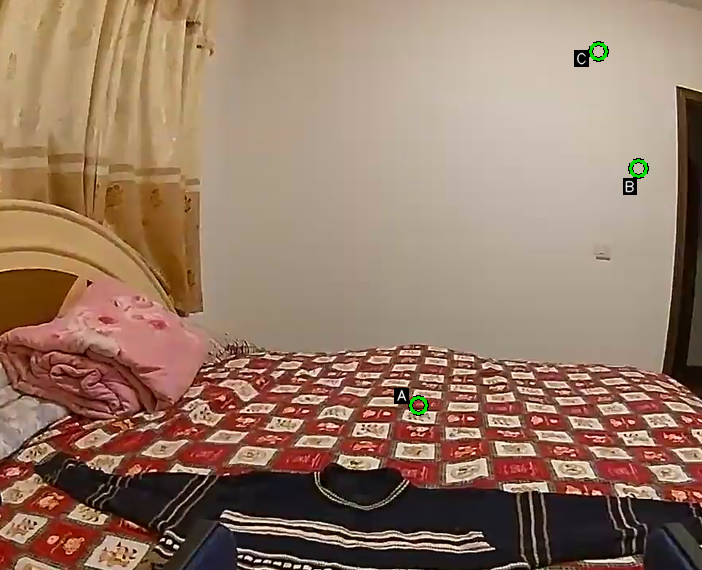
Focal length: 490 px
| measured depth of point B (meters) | 2.3 |
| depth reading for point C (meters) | 2.3 |
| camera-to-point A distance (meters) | 1.1 |
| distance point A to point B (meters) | 2.0 |
